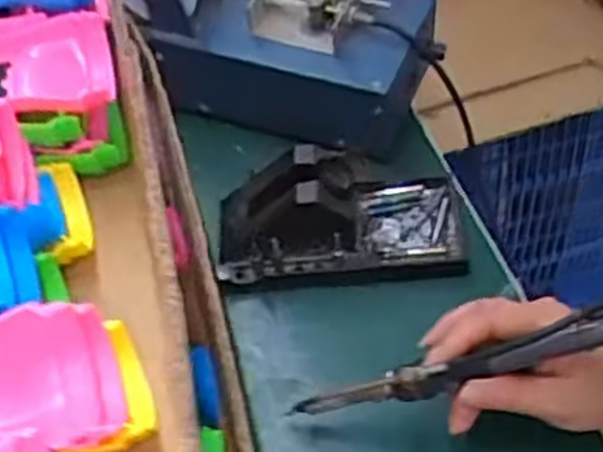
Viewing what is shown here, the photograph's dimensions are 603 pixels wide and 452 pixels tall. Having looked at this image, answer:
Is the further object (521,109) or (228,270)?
(521,109)

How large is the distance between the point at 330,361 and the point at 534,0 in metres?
0.573

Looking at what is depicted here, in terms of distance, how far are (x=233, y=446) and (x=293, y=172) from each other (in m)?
0.181

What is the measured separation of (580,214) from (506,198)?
0.429 feet

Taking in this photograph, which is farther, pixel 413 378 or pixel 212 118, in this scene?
pixel 212 118

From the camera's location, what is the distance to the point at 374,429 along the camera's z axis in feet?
1.658

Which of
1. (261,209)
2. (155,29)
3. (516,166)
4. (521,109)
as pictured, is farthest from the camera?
(516,166)

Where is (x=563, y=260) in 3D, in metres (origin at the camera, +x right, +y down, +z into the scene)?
(0.365, 0.048, 1.188)

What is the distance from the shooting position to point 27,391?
31.5cm

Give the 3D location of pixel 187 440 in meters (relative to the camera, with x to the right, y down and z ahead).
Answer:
(-0.035, 0.066, 0.267)

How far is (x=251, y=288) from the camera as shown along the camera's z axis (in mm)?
546

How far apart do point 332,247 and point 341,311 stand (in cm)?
4.0

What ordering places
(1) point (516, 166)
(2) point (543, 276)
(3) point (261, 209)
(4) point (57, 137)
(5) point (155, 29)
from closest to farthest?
(4) point (57, 137), (3) point (261, 209), (5) point (155, 29), (1) point (516, 166), (2) point (543, 276)

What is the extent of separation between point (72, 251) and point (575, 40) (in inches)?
26.39

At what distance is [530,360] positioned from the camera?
0.423 metres

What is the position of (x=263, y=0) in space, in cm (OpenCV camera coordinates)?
(-2.6, -15.2, 58.3)

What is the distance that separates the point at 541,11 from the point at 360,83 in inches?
17.39

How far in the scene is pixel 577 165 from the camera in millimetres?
1043

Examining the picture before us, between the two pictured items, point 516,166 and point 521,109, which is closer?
point 521,109

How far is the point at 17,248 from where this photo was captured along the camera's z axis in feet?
1.169

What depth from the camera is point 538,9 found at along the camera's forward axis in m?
0.913

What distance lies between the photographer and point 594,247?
118.5cm

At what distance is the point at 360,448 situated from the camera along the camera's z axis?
0.497m
